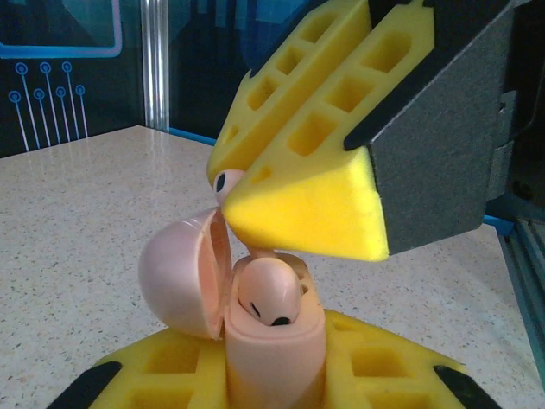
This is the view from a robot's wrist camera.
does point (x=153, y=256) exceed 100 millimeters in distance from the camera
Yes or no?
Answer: no
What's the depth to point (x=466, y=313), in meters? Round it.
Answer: 0.32 meters
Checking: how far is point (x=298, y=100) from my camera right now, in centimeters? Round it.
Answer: 9 centimeters
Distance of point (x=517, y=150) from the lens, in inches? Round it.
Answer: 3 inches
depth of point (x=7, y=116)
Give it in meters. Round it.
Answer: 0.50 meters
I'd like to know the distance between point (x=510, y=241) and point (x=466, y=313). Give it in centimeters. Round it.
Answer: 25 centimeters
